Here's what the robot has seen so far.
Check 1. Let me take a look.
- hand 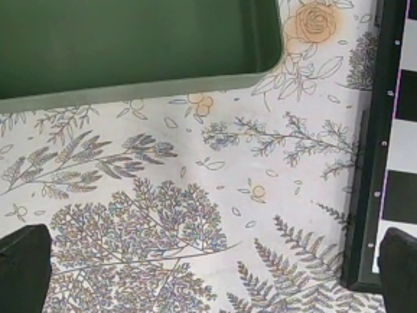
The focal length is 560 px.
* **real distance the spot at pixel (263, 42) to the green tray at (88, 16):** 11.0 centimetres
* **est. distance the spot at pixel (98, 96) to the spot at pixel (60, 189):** 7.0 centimetres
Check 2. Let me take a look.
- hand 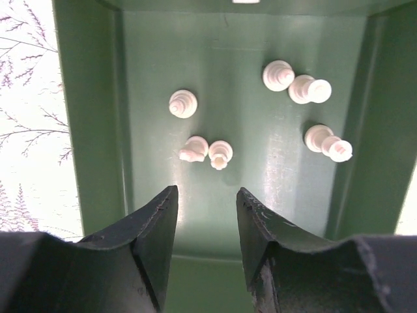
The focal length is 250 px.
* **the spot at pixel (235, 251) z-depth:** 21.6 centimetres
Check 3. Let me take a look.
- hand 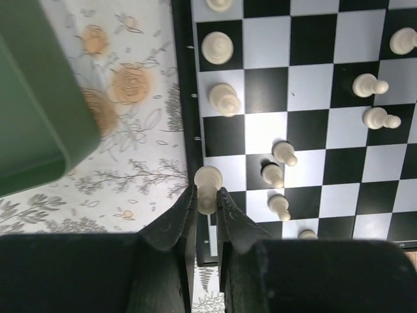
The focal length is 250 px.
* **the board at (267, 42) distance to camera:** 17.2 centimetres
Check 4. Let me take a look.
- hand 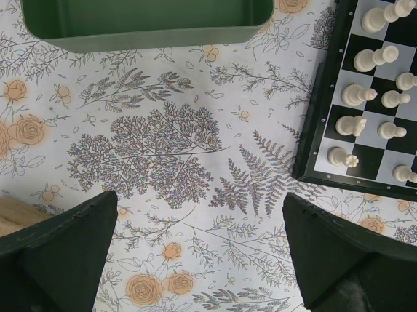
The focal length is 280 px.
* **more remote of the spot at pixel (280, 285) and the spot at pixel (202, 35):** the spot at pixel (280, 285)
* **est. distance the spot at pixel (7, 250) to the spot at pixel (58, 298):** 2.8 centimetres
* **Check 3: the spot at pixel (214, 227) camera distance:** 22.2 centimetres
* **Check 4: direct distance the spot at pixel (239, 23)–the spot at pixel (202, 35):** 5.6 centimetres
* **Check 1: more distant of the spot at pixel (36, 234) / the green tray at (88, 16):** the green tray at (88, 16)
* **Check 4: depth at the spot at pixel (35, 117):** 27.0 centimetres
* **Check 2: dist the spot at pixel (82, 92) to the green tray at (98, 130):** 2.7 centimetres
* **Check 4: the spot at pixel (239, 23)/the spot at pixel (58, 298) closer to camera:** the spot at pixel (58, 298)
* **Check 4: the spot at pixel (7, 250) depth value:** 6.9 centimetres
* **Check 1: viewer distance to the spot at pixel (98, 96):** 32.1 centimetres
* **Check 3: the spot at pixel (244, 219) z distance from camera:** 9.4 centimetres
